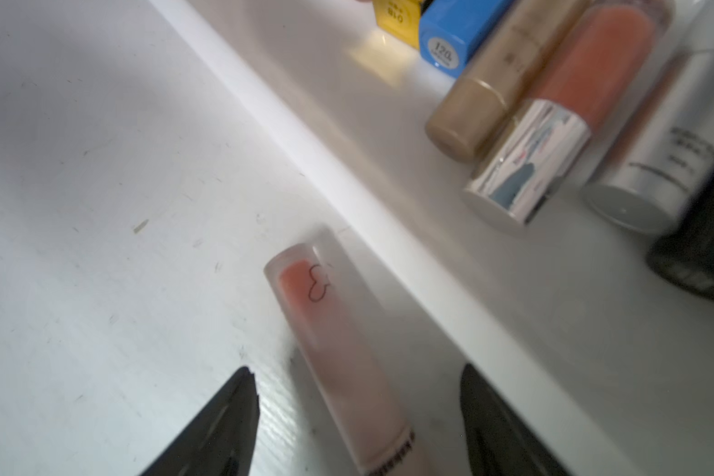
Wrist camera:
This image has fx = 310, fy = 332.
(1) If you traced a finger across the picture starting from its right side, would it hit the gold tube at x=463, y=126 after the lipstick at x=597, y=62?
Solution: yes
(2) When packing items in order from the camera's right side to its left side, would the gripper be packed before the lipstick?
Solution: no
